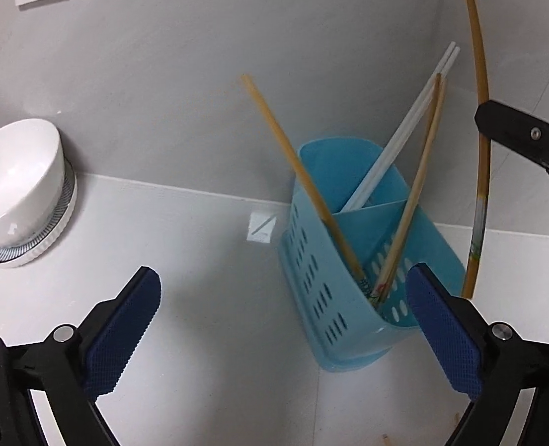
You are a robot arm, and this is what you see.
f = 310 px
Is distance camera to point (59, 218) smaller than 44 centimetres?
yes
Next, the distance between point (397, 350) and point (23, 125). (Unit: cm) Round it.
51 centimetres
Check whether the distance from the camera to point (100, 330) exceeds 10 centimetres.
no
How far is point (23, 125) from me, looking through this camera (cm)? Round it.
28 centimetres
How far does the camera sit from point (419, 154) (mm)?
285 millimetres
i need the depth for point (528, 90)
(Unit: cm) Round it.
20 centimetres
